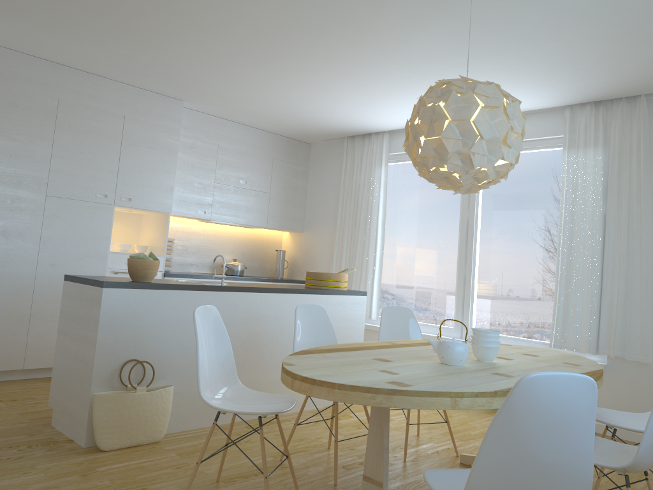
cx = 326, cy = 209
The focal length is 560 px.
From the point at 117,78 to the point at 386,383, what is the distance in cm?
420

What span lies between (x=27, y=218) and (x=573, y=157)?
4.67m

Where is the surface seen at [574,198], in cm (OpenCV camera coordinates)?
(210, -10, 478)

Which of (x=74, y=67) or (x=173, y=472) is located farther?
(x=74, y=67)

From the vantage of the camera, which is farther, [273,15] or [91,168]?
[91,168]

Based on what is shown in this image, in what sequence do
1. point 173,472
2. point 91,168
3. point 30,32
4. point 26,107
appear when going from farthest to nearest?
point 91,168, point 26,107, point 30,32, point 173,472

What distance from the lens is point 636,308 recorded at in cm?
436

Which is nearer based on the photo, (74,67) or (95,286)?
(95,286)

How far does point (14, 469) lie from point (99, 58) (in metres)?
3.17

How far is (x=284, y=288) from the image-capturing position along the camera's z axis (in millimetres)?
4375

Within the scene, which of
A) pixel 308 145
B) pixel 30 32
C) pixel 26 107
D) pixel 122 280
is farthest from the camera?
pixel 308 145

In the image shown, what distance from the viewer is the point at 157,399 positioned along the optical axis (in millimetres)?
3407

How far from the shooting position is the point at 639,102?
14.9ft

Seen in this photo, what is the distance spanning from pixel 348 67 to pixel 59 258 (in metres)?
2.96

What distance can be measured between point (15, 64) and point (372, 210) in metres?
3.71

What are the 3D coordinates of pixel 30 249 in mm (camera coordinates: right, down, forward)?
(-2471, 332, 4718)

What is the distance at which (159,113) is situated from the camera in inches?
219

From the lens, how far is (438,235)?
5895mm

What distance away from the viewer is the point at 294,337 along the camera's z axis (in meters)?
3.38

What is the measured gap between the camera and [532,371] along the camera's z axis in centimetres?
266

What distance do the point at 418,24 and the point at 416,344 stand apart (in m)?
1.98

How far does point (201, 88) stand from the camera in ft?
17.3

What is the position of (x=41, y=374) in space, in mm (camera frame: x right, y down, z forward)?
(-2446, 1421, 4848)
